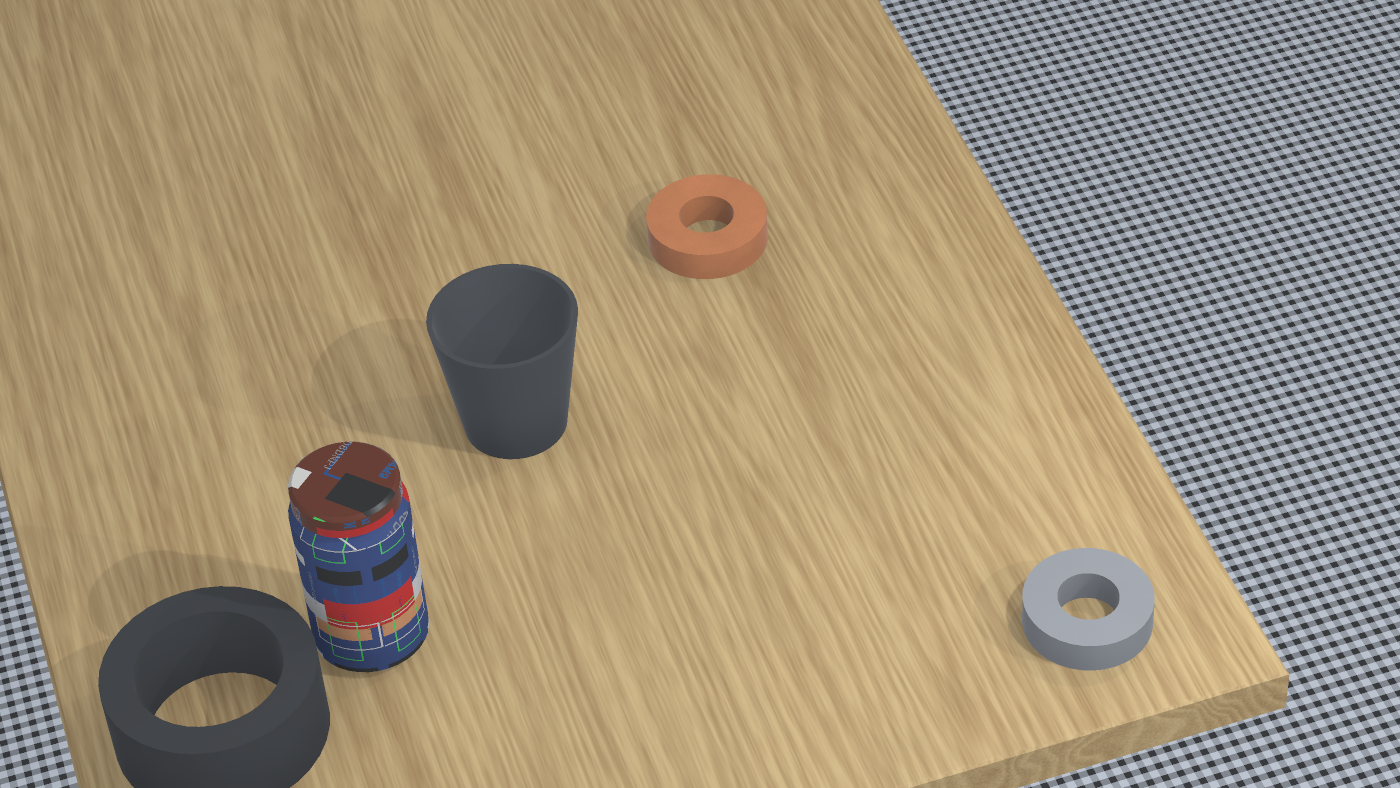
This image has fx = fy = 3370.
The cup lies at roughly 1.87 m from the camera.
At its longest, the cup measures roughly 0.11 m.
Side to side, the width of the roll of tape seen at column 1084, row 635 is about 0.07 m.
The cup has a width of 0.07 m.
